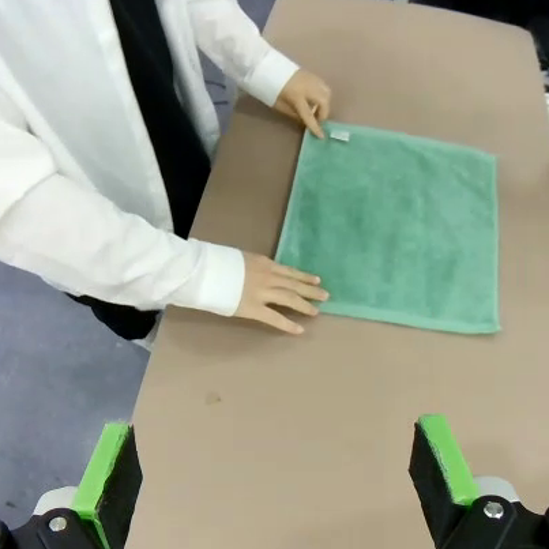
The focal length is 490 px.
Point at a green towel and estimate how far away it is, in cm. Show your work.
Position in the image: (393, 213)
Edge pixels: (287, 211), (497, 244)
Apparent size = sqrt((497 - 287)^2 + (244 - 211)^2) = 213 px
Real size: about 33.3 cm
Depth = focal length * real size / apparent size = 490 * 33.3 / 213 = 76.6 cm
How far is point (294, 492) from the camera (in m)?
0.589
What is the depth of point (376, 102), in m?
0.842
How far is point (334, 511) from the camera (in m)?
0.577
